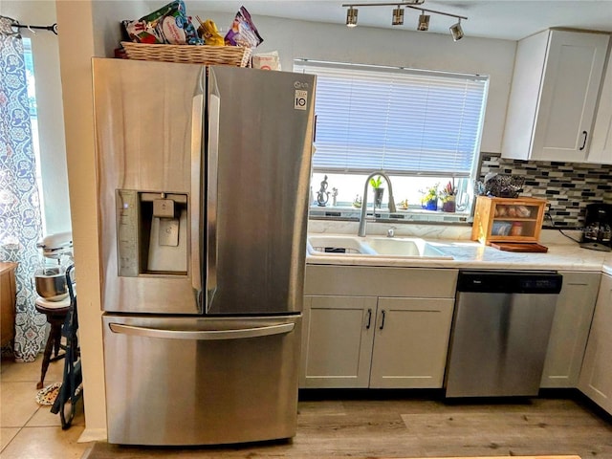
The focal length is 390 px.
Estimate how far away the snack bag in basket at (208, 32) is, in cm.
163.3
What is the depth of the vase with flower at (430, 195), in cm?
283.0
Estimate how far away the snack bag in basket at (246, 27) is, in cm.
165.6
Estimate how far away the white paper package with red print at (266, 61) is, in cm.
174.3
